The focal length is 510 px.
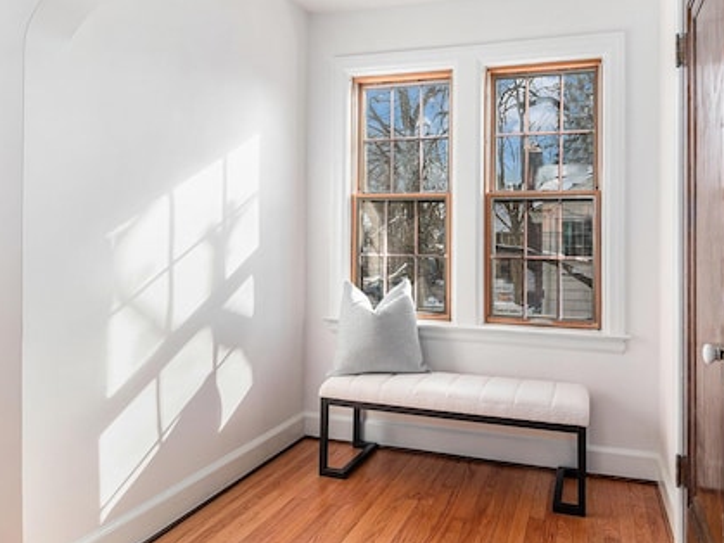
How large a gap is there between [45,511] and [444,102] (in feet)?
8.72

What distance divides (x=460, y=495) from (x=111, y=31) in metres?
2.52

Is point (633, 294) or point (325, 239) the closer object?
point (633, 294)

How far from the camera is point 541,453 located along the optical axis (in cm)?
276

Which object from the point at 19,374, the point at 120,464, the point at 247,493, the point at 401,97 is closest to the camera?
the point at 19,374

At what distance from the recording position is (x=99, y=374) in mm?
2100

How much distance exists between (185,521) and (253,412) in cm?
63

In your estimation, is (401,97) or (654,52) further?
(401,97)

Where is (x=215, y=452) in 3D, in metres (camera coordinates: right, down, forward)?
(-0.70, 0.89, 2.69)

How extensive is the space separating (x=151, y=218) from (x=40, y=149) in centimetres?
49

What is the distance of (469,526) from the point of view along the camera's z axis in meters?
2.24

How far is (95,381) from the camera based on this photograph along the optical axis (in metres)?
2.09

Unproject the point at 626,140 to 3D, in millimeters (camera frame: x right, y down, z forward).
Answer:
(1415, -697, 2544)

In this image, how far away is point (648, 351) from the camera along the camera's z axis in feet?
8.36

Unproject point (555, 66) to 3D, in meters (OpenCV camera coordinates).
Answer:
(1.11, -1.17, 2.77)

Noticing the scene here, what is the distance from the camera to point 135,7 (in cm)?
216

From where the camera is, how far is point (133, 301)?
2.22 meters

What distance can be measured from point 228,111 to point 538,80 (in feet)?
5.63

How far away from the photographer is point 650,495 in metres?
2.41

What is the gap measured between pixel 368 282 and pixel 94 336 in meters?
1.61

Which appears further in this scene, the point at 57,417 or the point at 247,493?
the point at 247,493

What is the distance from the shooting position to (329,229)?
3294mm

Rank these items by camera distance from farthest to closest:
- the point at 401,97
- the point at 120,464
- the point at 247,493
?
1. the point at 401,97
2. the point at 247,493
3. the point at 120,464
